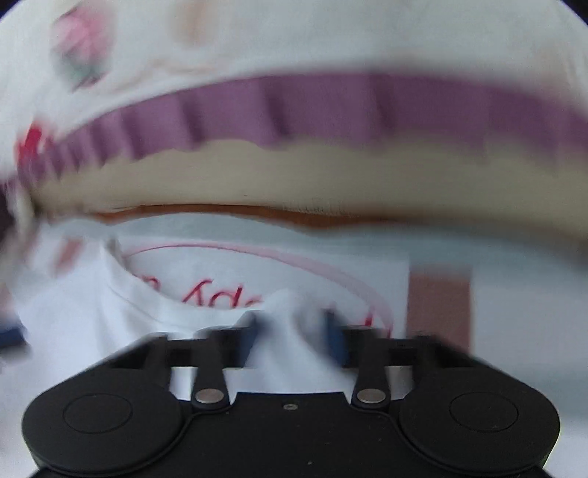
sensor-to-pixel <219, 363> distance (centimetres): 7.2
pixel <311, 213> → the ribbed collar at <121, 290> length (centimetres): 17.4
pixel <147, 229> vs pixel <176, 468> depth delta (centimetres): 21.4
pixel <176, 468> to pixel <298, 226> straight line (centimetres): 18.4
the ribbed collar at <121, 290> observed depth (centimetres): 20.5
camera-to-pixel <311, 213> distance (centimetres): 20.8
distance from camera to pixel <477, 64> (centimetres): 7.9
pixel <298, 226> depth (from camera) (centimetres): 20.7
